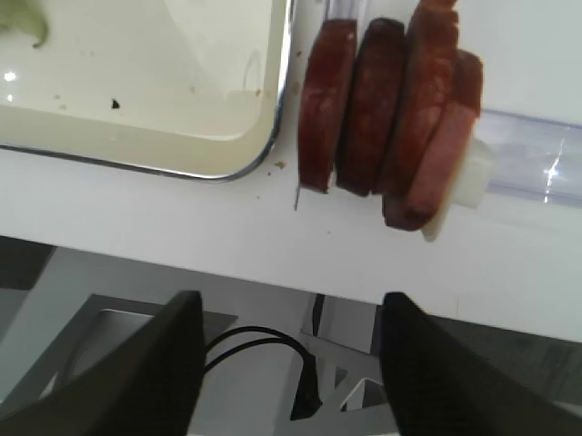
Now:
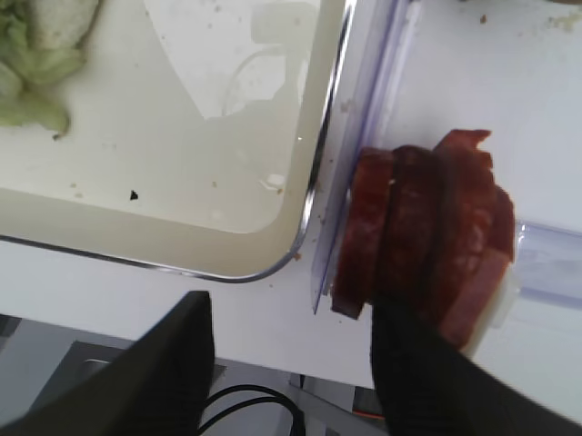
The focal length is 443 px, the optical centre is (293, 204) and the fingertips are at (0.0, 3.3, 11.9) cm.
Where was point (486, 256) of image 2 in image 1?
[451, 111]
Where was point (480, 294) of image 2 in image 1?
[447, 155]
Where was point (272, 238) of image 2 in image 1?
[252, 139]
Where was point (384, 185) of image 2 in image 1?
[342, 42]
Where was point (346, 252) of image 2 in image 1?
[305, 118]
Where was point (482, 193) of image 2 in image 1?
[444, 44]
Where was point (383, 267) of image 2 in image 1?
[350, 138]
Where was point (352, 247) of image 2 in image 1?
[309, 111]
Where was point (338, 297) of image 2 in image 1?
[305, 171]
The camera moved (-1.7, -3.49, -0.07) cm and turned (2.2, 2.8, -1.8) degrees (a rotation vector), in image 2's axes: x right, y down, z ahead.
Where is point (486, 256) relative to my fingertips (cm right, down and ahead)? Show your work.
Match in image 1: (451, 111)
Lens distortion: small
Corrected for the turn = (451, 111) rotated by (-2.2, -2.8, 1.8) degrees = (428, 135)
Disparity in y = 135 - 256 = -121 px
Pixels from centre = 135 - 204 = -69 px
Depth = (focal length * move down - pixels from centre * move ahead) / disparity = (443 * (-3.49) - (-69) * (-0.07)) / (-121) = (-1546.07 - 4.83) / (-121) = -1550.9 / (-121) = 12.8 cm
Right of the camera = (x - centre x) * depth / focal length = (486 - 293) * 12.8 / 443 = 5.6 cm
Down from the camera = (y - centre y) * depth / focal length = (256 - 204) * 12.8 / 443 = 1.5 cm
From the fingertips = (right, down, depth) - fingertips = (5.6, 1.5, 12.8) - (0.0, 3.3, 11.9) = (5.6, -1.8, 0.9) cm
If I closed now, would that point be between the fingertips? no
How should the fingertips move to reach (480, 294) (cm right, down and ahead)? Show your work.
Match in image 1: (447, 155)
Lens distortion: small
Corrected for the turn = (447, 155) rotated by (-2.2, -2.8, 1.8) degrees = (424, 177)
Disparity in y = 177 - 294 = -117 px
Pixels from centre = 177 - 204 = -27 px
Depth = (focal length * move down - pixels from centre * move ahead) / disparity = (443 * (-3.49) - (-27) * (-0.07)) / (-117) = (-1546.07 - 1.89) / (-117) = -1547.96 / (-117) = 13.2 cm
Right of the camera = (x - centre x) * depth / focal length = (480 - 293) * 13.2 / 443 = 5.6 cm
Down from the camera = (y - centre y) * depth / focal length = (294 - 204) * 13.2 / 443 = 2.7 cm
From the fingertips = (right, down, depth) - fingertips = (5.6, 2.7, 13.2) - (0.0, 3.3, 11.9) = (5.6, -0.6, 1.3) cm
If I closed now, would that point be between the fingertips? no
